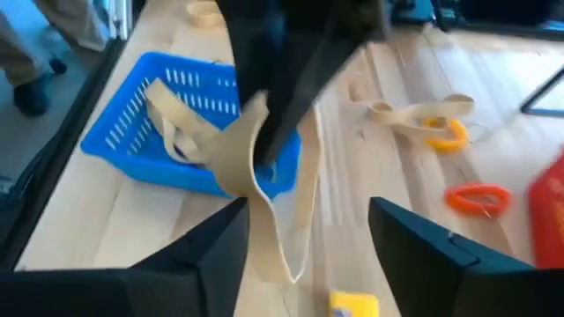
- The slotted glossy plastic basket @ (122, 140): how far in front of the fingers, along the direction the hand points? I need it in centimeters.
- 12.8 cm.
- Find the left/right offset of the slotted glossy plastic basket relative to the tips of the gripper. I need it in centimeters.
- Left: 14.7 cm.
